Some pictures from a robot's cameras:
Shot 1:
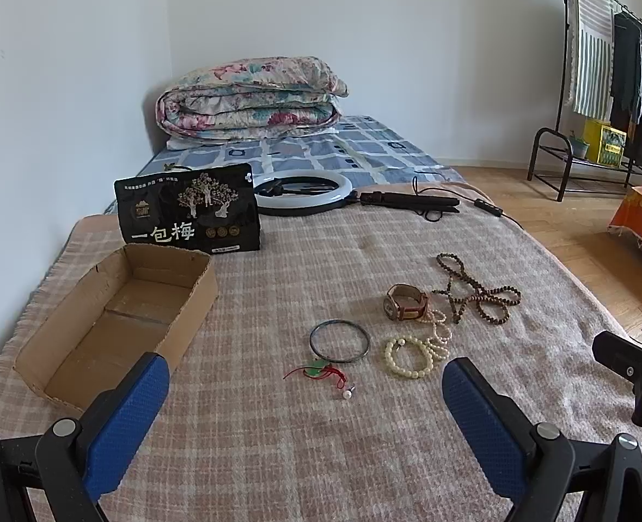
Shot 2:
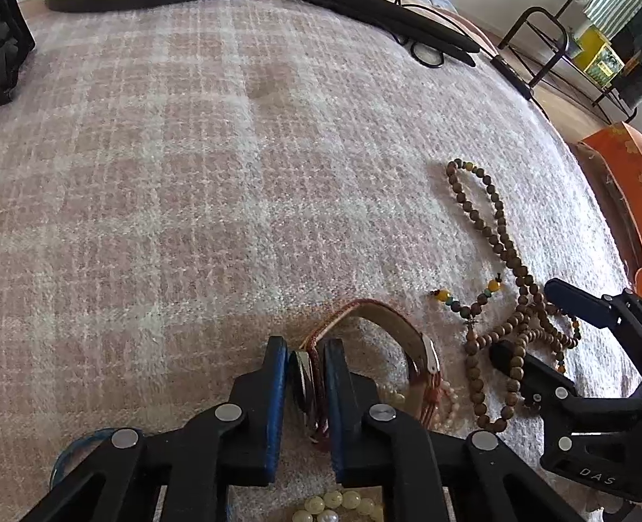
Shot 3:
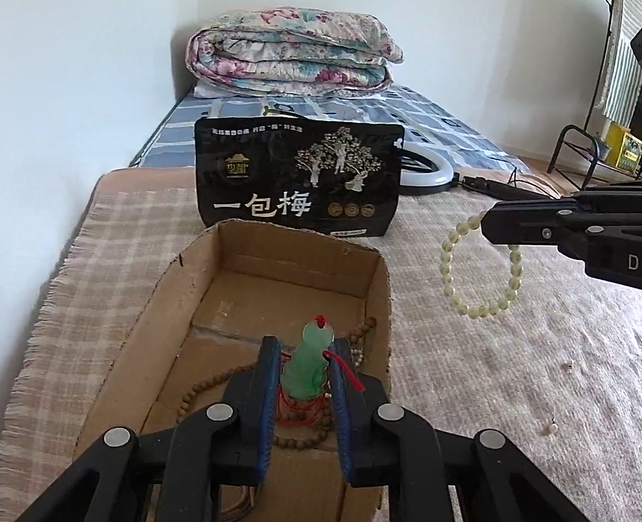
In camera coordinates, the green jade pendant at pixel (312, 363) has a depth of 11.4 cm.
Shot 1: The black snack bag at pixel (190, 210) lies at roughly 50.7 cm from the camera.
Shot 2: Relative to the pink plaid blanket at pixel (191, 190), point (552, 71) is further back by 139.8 cm.
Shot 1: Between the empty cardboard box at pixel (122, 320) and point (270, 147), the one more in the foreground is the empty cardboard box at pixel (122, 320).
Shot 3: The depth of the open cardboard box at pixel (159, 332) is 23.6 cm.
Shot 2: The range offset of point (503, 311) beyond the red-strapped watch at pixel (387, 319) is 3.8 cm.
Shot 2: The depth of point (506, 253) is 18.3 cm.
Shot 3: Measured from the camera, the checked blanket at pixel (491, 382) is 27.3 cm away.
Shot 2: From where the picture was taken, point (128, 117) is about 14.5 cm away.
